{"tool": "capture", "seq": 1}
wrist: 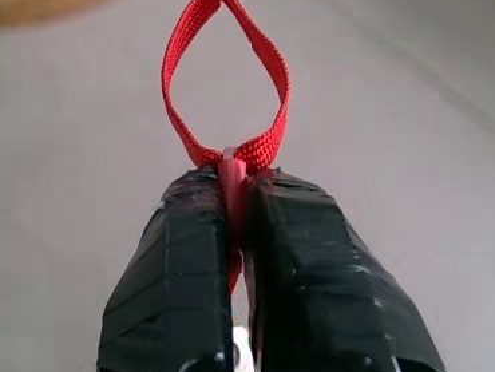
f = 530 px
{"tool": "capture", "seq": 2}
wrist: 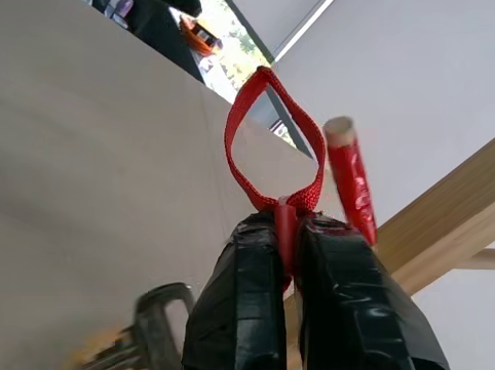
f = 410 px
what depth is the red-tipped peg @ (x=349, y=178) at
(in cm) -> 10.8 cm
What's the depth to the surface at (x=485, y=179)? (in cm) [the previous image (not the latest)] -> 19.9 cm
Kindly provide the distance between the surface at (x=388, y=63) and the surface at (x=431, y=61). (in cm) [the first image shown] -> 2.0 cm
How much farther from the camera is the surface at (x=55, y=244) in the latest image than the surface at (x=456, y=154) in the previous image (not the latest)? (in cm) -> 4.8 cm
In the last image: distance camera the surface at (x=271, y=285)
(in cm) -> 6.6 cm
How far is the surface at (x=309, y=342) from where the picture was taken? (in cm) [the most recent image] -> 7.2 cm
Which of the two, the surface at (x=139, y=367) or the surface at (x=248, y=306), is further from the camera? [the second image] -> the surface at (x=139, y=367)
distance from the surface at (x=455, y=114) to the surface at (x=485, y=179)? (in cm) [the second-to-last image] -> 3.2 cm
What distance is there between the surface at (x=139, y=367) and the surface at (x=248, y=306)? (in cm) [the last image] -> 14.4 cm
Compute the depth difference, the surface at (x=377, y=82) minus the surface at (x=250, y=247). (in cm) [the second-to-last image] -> 13.9 cm
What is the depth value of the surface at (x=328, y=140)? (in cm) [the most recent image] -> 10.6 cm
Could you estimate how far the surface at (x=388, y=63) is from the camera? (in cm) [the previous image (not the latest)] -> 22.8 cm
